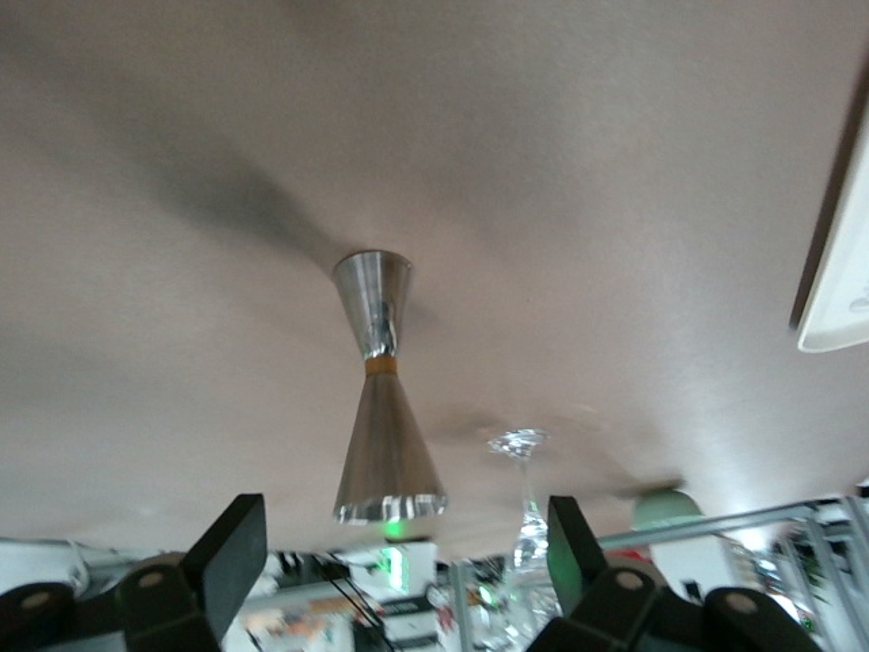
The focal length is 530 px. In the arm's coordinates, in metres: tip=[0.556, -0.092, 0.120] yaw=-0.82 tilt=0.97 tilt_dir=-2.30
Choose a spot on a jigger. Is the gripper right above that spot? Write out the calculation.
Jigger: pixel (383, 394)
Spot straight below the gripper: (374, 218)
Error right in the image ≈ -0.006 m
Error up in the image ≈ -0.036 m
Image right, in the arm's axes = (cos(yaw), sin(yaw)) = (cos(-0.82), sin(-0.82)) = (0.682, -0.731)
Image up, in the arm's axes = (-sin(yaw), cos(yaw)) = (0.731, 0.682)
Move = error right × image right + error up × image up = -0.006 × (0.682, -0.731) + (-0.036) × (0.731, 0.682) = (-0.030, -0.020) m
Target = tip + move = (0.556, -0.092) + (-0.030, -0.020) = (0.526, -0.112) m
Distance to move = √((-0.030)² + (-0.020)²) = 0.036 m
Lined up (within 0.02 m)? 0.036 ≥ 0.02, so no
